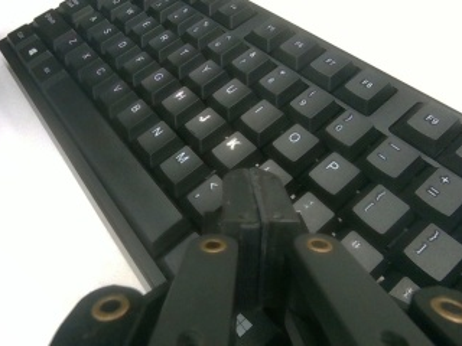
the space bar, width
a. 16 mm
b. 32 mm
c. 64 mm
a
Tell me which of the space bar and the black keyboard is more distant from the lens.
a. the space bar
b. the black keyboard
b
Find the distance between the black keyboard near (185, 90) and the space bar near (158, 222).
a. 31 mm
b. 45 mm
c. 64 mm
c
